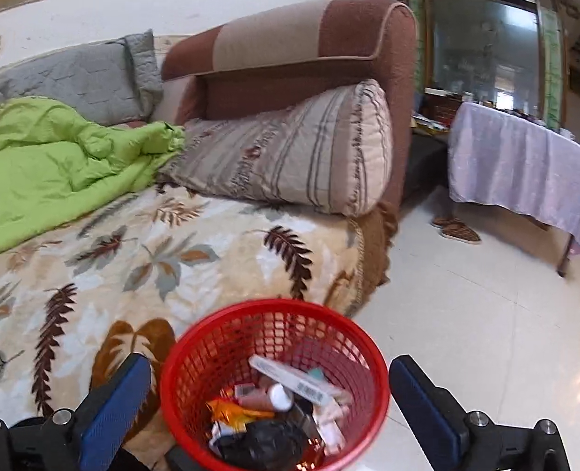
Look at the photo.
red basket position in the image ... (201,371)
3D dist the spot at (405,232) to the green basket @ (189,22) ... Not in this picture
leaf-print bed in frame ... True
